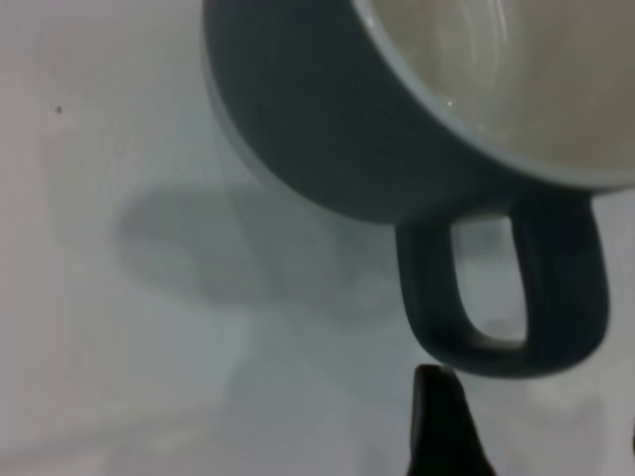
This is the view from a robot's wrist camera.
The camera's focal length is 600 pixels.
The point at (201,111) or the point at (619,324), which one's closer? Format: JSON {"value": "point at (201,111)"}
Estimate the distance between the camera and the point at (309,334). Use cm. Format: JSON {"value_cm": 16.4}
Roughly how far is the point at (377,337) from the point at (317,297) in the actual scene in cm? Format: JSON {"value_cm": 2.1}
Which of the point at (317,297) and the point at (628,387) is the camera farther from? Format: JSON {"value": "point at (628,387)"}
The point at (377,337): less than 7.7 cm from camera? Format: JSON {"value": false}
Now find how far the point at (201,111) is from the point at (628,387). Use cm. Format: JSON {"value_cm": 15.5}
